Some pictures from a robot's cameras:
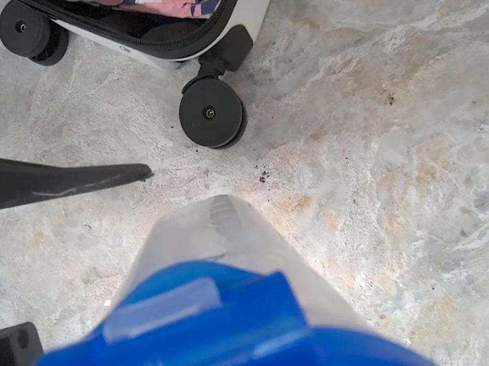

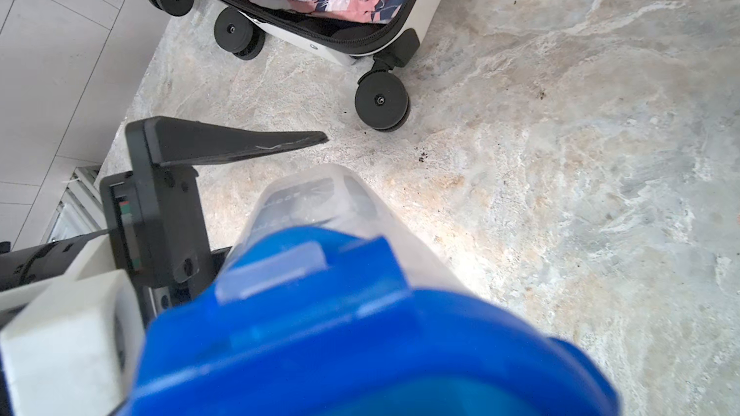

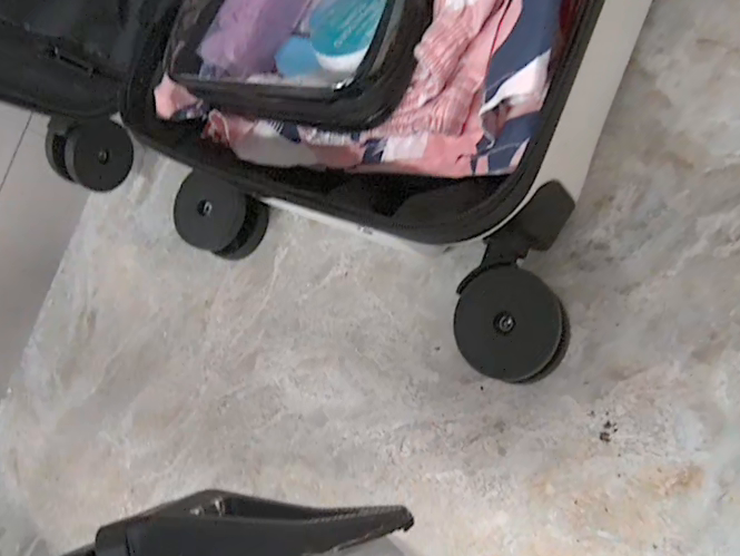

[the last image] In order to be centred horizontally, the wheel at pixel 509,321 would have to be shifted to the left.
